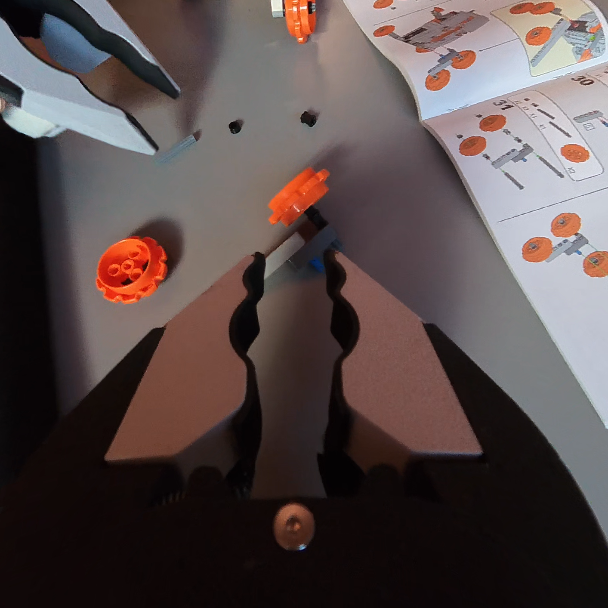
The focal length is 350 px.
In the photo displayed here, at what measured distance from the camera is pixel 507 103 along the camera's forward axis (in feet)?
0.672

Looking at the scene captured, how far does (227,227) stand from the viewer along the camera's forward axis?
20.3cm

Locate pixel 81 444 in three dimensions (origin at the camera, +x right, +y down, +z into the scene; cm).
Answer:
(-4.2, 2.6, 6.6)

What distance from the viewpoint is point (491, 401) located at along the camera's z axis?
0.246 feet

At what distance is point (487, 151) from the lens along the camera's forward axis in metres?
0.192

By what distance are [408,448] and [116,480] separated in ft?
0.171

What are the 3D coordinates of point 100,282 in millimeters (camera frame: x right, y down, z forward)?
(-111, -12, 188)

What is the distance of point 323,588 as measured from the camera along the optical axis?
0.046 metres

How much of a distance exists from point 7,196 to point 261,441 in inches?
8.26

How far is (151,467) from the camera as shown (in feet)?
0.208

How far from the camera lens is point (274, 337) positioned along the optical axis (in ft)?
0.583

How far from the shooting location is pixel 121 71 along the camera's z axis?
0.859 ft

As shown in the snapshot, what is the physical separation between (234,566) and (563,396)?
0.163m

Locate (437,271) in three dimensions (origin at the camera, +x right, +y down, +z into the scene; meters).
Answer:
(0.069, -0.018, 0.180)

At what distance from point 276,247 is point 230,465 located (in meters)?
0.137

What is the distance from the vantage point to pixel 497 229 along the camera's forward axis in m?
0.180

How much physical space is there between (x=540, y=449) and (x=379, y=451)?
29 millimetres
